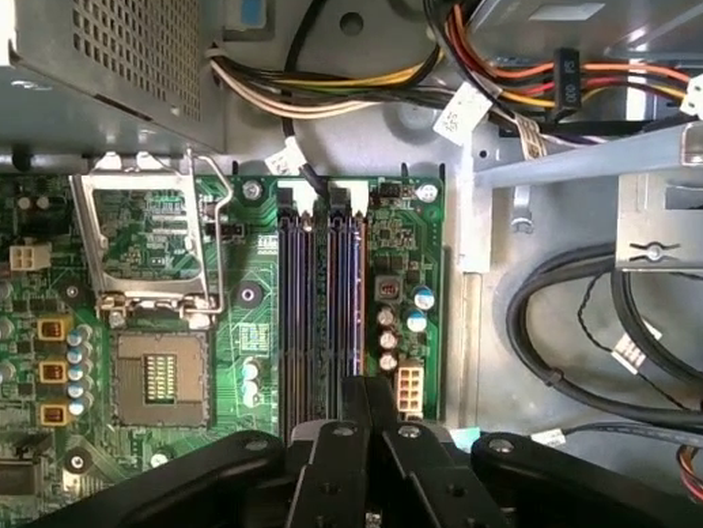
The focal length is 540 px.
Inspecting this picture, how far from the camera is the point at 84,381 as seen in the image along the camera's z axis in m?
0.22

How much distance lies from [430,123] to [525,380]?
0.12 metres

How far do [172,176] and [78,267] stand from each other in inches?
2.60

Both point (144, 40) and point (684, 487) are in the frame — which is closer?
point (144, 40)

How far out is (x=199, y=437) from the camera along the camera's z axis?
0.762 ft

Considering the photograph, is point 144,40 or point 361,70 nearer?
point 144,40

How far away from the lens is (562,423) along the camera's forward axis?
0.808ft

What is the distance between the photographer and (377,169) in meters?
0.23

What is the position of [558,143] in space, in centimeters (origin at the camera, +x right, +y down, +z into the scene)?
(8.0, -4.7, 21.0)

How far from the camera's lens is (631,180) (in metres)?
0.18

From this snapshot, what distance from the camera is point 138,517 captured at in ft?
0.28

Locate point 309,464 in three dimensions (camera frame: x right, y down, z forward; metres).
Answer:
(-0.008, 0.038, 0.103)

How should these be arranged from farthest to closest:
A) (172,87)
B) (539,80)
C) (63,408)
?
(63,408), (539,80), (172,87)

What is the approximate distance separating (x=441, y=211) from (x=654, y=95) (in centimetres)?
10.0

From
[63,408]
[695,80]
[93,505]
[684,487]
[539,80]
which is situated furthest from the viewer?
[684,487]

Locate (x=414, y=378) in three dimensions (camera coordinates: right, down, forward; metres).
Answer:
(0.025, 0.046, 0.220)

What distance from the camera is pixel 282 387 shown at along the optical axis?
0.735 feet

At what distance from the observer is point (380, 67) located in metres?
0.23

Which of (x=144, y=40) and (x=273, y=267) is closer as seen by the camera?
(x=144, y=40)

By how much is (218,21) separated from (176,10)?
58mm

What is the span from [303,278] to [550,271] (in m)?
0.10

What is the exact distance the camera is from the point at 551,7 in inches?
6.18

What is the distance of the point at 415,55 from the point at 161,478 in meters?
0.19
